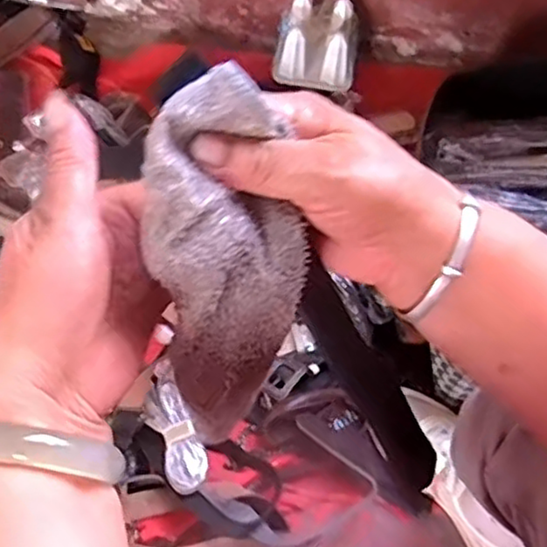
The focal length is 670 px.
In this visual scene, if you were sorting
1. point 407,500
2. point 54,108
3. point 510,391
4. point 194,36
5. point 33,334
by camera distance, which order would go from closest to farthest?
point 33,334 < point 54,108 < point 510,391 < point 407,500 < point 194,36

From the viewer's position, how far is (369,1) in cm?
102.3

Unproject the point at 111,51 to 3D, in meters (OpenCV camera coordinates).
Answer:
(-0.283, -0.390, 1.150)

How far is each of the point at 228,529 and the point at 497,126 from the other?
0.60 metres

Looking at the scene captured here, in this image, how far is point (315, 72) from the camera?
1.03 meters

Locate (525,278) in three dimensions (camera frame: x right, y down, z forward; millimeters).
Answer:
(108, 2, 289)

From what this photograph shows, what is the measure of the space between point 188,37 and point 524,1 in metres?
0.55

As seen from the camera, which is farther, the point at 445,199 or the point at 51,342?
the point at 445,199

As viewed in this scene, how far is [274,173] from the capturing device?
0.26 meters

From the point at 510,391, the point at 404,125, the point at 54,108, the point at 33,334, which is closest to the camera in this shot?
the point at 33,334

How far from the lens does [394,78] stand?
113.9 centimetres

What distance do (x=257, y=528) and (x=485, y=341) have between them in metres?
0.51

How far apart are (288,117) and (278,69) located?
0.78 m

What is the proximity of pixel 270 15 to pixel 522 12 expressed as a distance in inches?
15.44

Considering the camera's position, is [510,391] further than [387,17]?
No

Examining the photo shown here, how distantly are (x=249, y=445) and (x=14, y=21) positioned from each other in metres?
0.75

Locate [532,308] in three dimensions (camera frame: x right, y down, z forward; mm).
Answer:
(111, 14, 289)

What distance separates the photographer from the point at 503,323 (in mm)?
293

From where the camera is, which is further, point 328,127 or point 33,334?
point 328,127

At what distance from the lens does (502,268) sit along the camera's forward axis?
28.8 cm

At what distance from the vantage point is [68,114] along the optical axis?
10.71 inches

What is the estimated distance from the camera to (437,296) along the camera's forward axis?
297 mm

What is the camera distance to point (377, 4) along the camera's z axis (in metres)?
1.03
